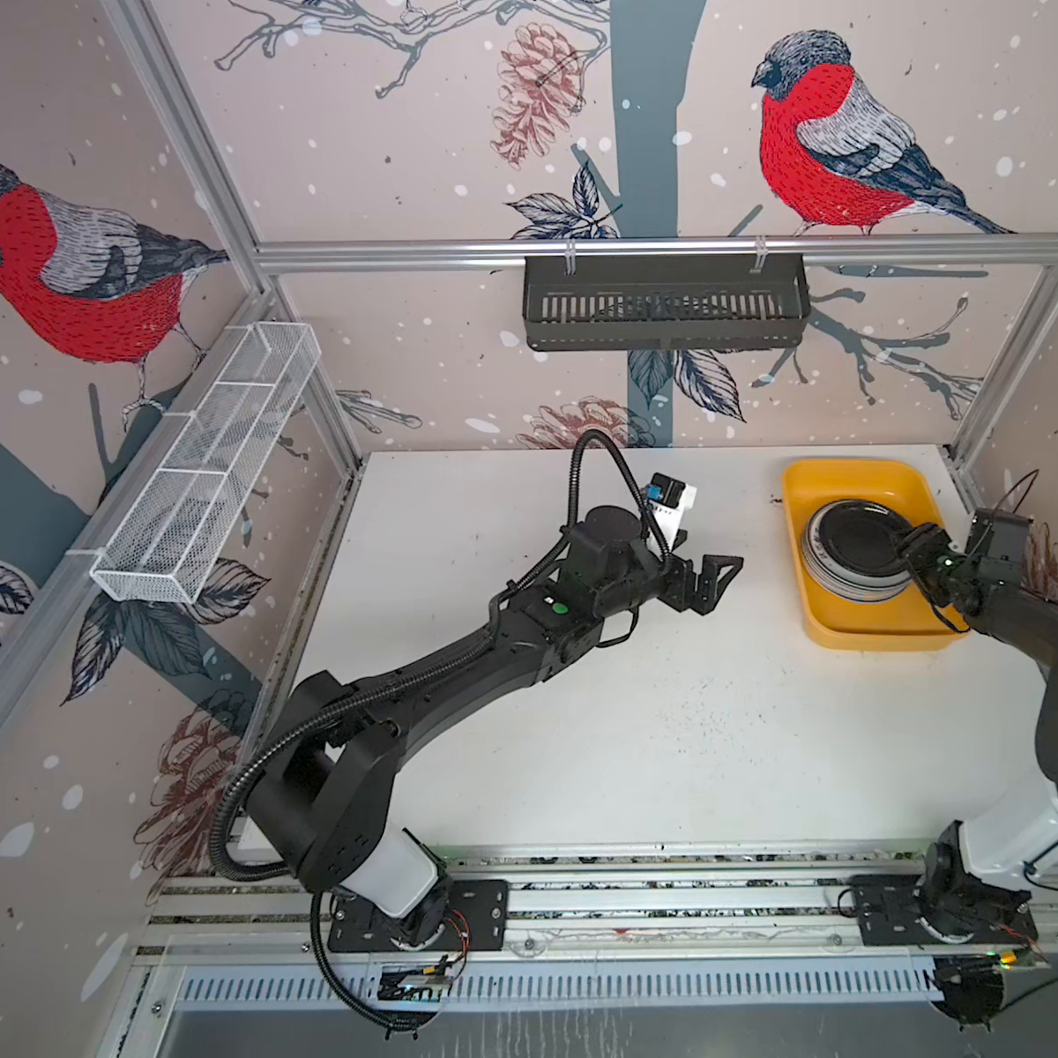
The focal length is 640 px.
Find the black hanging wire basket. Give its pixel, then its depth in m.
(711, 307), 1.069 m
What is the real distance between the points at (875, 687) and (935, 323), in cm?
60.5
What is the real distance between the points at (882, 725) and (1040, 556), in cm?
41.3
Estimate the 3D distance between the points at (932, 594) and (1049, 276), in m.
0.52
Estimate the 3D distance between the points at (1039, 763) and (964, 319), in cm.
77.3
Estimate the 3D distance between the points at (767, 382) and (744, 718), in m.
0.59
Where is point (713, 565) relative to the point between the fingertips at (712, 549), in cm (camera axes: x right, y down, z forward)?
-1.3, 1.1, -10.1
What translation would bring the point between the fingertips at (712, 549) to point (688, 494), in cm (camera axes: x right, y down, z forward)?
-3.9, -6.7, -8.5
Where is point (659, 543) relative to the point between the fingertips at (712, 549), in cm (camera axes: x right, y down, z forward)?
-7.3, -1.4, -12.0
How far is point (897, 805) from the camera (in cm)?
82.9
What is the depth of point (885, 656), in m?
0.97
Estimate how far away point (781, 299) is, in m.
0.95
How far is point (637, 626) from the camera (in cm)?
72.6
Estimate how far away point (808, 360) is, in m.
1.13
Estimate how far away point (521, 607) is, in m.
0.61
